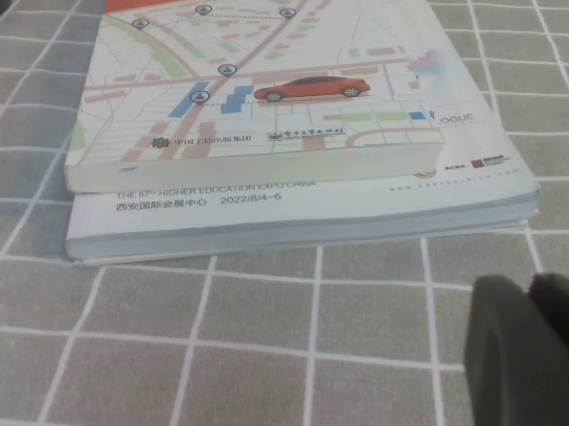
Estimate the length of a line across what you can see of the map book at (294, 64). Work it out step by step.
Actual size ≈ 20.2 cm
Edge pixels: (88, 73), (446, 59)
Size in the image = √((446 - 88)² + (73 - 59)²) = 358 px
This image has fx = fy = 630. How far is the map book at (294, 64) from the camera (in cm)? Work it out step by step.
Distance from the camera = focal length × actual size / size in the image = 630 × 20.2 / 358 = 35.5 cm
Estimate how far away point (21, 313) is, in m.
0.269
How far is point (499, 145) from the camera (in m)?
0.311
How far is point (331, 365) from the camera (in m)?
0.247
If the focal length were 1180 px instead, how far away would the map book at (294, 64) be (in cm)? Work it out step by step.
Distance from the camera = focal length × actual size / size in the image = 1180 × 20.2 / 358 = 66.6 cm
